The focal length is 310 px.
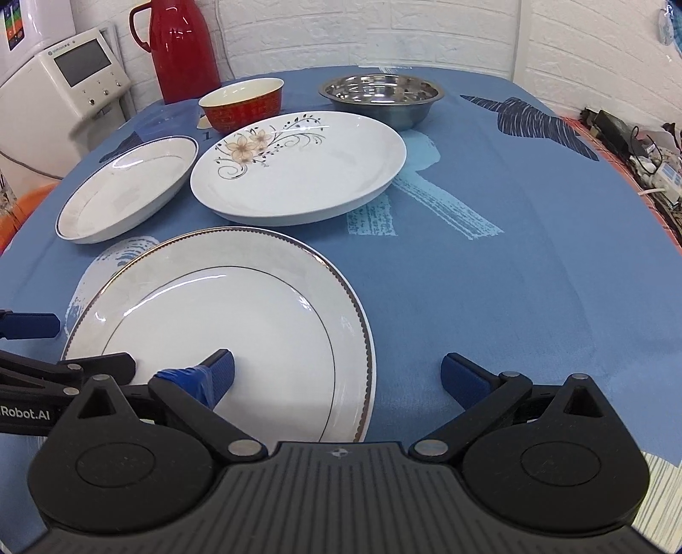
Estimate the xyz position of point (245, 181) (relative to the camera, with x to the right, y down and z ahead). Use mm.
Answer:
(-85, -86, 267)

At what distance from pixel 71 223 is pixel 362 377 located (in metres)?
0.332

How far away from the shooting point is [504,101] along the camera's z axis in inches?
17.04

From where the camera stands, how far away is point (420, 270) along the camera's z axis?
197 millimetres

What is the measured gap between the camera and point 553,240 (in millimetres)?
209

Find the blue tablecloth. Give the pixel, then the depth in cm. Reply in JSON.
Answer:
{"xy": [489, 277], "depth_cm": 18.9}

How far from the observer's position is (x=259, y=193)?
0.828 ft

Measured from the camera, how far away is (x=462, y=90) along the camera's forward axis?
463 millimetres

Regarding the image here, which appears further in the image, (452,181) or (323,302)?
(452,181)

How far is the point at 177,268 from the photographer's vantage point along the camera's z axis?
0.186 metres

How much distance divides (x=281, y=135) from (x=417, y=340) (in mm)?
253

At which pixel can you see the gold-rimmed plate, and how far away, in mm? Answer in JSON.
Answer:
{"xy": [222, 336], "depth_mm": 163}

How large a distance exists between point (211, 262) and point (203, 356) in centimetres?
6.1

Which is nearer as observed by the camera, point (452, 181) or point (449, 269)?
point (449, 269)

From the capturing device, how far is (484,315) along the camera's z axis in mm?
172

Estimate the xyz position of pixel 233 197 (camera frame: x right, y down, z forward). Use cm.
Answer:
(-8.9, -6.7, 25.0)

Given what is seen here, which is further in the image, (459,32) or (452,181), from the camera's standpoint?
(459,32)

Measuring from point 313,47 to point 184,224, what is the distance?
57.4cm

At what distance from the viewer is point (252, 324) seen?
0.545ft
